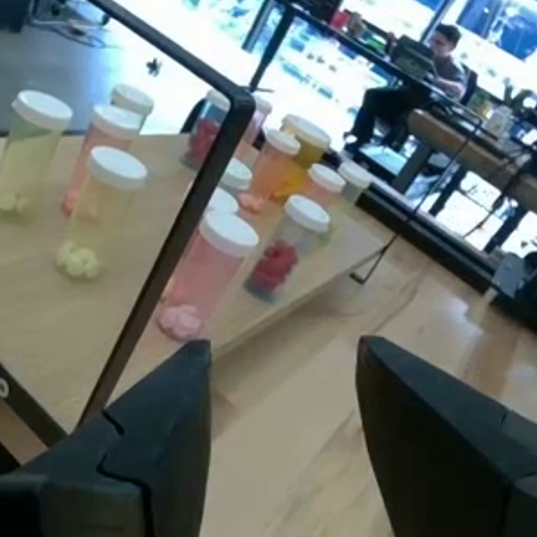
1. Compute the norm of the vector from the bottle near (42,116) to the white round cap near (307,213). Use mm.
155
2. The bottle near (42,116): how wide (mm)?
24
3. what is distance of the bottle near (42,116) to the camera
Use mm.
282
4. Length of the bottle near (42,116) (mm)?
67
